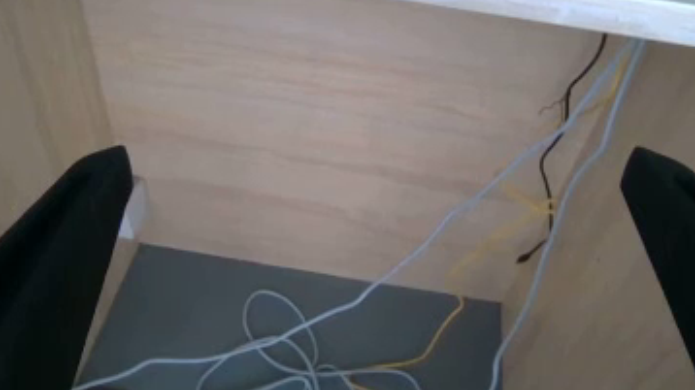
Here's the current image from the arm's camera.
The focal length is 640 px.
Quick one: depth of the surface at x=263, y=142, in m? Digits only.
1.009

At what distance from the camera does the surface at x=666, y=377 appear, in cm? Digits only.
65.6

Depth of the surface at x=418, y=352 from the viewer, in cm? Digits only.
116.7

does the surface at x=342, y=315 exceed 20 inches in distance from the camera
Yes

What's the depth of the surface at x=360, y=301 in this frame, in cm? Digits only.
120.9

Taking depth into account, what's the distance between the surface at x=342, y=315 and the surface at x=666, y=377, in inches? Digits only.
25.1

